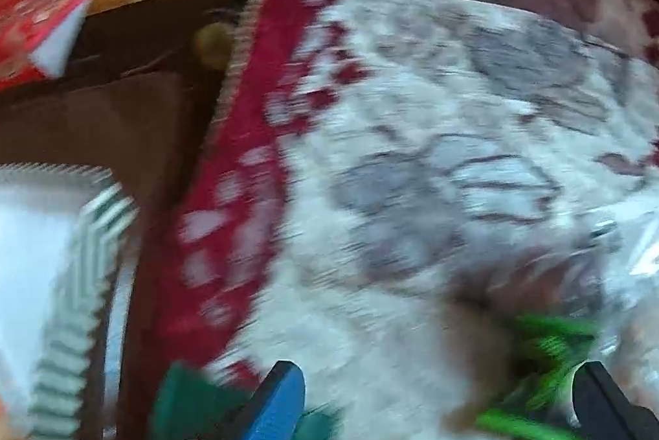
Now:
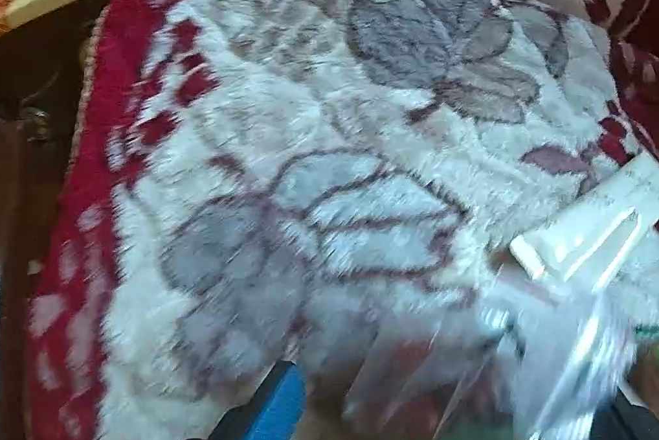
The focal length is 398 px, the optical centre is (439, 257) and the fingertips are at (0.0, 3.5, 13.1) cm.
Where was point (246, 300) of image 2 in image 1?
[411, 220]
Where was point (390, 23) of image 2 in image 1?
[501, 50]
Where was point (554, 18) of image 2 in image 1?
[620, 58]
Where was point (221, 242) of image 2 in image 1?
[386, 182]
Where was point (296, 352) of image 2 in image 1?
[452, 257]
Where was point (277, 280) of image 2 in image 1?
[432, 212]
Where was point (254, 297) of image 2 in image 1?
[417, 219]
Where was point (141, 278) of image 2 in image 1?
[314, 201]
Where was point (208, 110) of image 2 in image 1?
[367, 92]
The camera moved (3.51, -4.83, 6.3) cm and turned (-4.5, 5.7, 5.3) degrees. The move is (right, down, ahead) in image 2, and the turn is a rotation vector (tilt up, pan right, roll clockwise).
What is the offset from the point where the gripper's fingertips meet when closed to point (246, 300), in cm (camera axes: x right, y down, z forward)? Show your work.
Match in image 1: (411, 220)
Lens distortion: too large to triangulate
Depth ≈ 13.7 cm
Right of the camera ≈ -7.3 cm
Down from the camera ≈ 1.6 cm
From the fingertips = (right, down, depth) − fingertips = (-7.3, 1.6, 13.7) − (0.0, 3.5, 13.1) = (-7.3, -1.9, 0.6) cm
Would closing now pinch that exact spot? no
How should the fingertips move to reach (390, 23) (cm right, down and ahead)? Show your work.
Match in image 1: (501, 50)
Lens distortion: too large to triangulate
Depth ≈ 21.0 cm
Right of the camera ≈ -3.0 cm
Down from the camera ≈ -14.2 cm
From the fingertips = (right, down, depth) − fingertips = (-3.0, -14.2, 21.0) − (0.0, 3.5, 13.1) = (-3.0, -17.7, 7.9) cm
Would closing now pinch that exact spot? no
